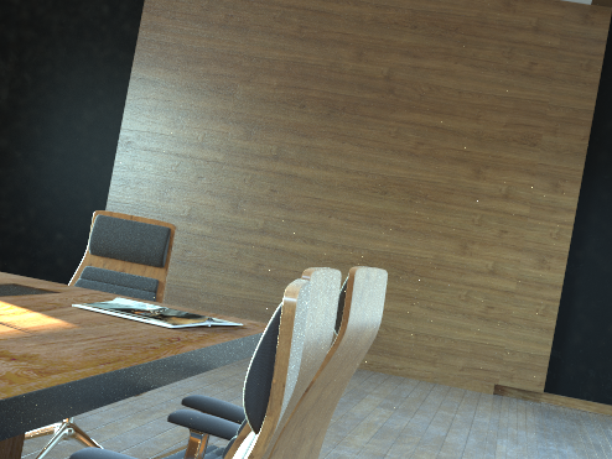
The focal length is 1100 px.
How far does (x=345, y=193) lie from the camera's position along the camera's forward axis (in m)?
10.4

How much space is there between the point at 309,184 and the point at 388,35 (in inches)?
63.0

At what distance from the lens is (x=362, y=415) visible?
7.59m

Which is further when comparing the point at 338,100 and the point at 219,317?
the point at 338,100

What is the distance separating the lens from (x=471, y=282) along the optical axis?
33.1 ft

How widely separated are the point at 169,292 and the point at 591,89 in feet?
14.5

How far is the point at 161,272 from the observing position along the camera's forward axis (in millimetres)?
4978

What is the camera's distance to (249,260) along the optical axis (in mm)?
10514

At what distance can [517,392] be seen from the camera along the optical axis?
1005 cm

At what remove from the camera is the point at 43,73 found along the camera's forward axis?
36.3 feet

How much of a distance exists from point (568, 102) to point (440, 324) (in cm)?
238

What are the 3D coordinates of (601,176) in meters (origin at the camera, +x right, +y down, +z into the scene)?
(2.74, -0.49, 10.00)

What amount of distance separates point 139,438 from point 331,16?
5790mm

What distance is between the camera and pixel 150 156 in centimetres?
1073

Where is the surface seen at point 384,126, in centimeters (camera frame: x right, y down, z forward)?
(74, -97, 1030)

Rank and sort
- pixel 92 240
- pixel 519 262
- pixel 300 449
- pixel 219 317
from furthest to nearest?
pixel 519 262 → pixel 92 240 → pixel 219 317 → pixel 300 449

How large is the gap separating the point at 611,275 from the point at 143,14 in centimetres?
513

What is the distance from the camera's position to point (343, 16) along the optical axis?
1042 cm

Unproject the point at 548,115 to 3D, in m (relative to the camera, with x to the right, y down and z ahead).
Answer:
(2.24, -1.06, 10.02)

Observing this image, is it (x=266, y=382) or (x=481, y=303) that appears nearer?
(x=266, y=382)

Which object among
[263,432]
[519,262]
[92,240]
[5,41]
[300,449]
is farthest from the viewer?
[5,41]

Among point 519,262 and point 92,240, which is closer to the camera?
point 92,240

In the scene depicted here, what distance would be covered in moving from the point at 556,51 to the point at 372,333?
7.18 meters
